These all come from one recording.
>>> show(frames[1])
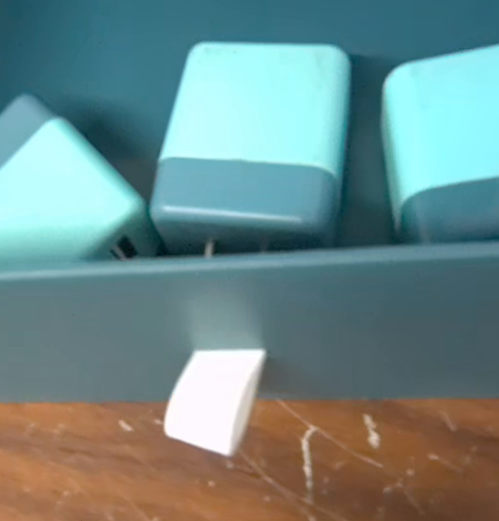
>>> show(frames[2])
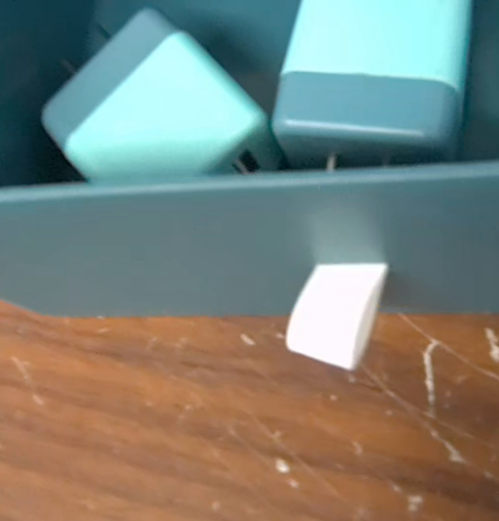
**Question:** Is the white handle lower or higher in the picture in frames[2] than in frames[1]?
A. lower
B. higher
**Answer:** B. higher

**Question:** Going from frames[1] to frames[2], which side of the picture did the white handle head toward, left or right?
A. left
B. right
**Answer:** B. right

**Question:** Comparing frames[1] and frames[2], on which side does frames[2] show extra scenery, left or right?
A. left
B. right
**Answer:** A. left

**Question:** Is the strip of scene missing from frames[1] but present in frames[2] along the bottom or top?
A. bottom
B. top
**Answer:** A. bottom

